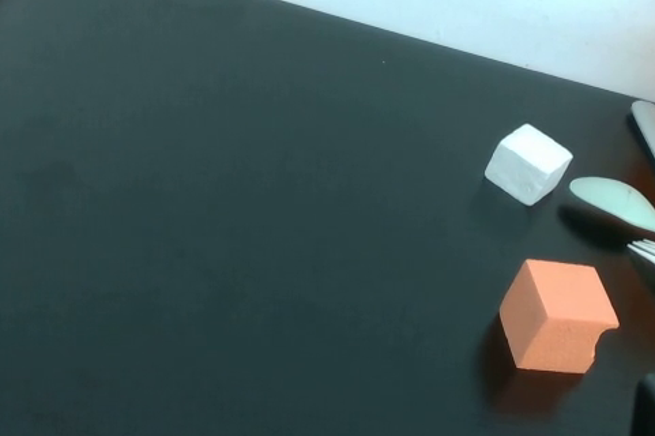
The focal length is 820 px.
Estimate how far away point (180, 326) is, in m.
0.345
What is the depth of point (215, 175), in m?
0.427
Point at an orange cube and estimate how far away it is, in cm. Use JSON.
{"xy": [560, 314], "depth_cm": 36.0}
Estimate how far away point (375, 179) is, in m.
0.464
